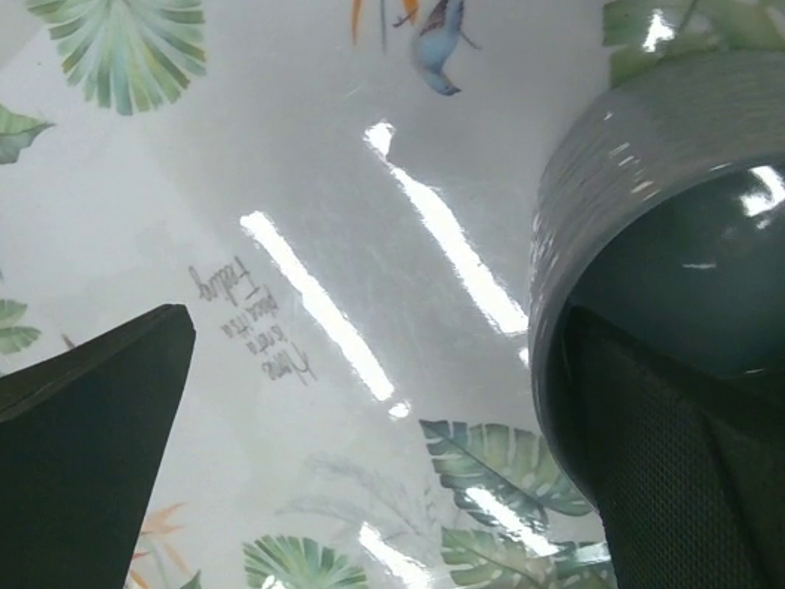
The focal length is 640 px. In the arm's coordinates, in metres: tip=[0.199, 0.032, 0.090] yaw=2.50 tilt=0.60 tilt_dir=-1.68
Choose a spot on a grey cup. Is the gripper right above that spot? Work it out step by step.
Grey cup: at (782, 223)
Where the gripper would land: (447, 222)
Gap right in the picture ≈ 0.093 m
Gap up in the picture ≈ 0.014 m
Picture right, in the arm's axes = (cos(yaw), sin(yaw)) = (cos(2.50), sin(2.50)) = (-0.801, 0.598)
Picture up, in the arm's axes = (-sin(yaw), cos(yaw)) = (-0.598, -0.801)
Move = gap right × picture right + gap up × picture up = 0.093 × (-0.801, 0.598) + 0.014 × (-0.598, -0.801) = (-0.083, 0.044) m
Goal = tip + move = (0.199, 0.032) + (-0.083, 0.044) = (0.116, 0.076) m
Distance to move = √((-0.083)² + 0.044²) = 0.094 m
Lined up (within 0.02 m)? 0.094 ≥ 0.02, so no
